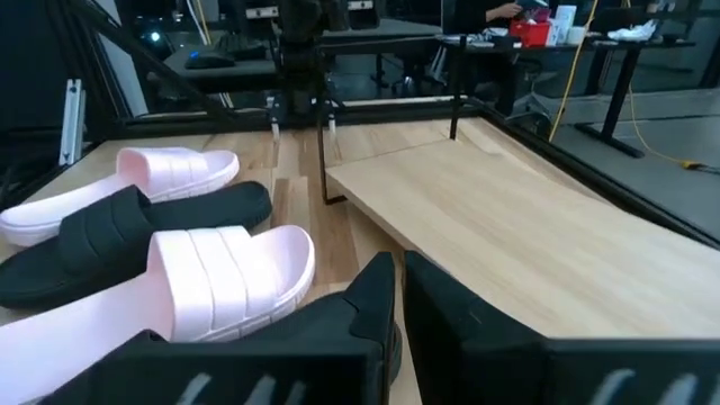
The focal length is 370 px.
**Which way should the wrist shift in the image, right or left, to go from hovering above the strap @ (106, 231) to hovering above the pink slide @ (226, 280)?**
Right

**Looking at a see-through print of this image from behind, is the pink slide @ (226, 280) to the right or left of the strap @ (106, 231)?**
Left

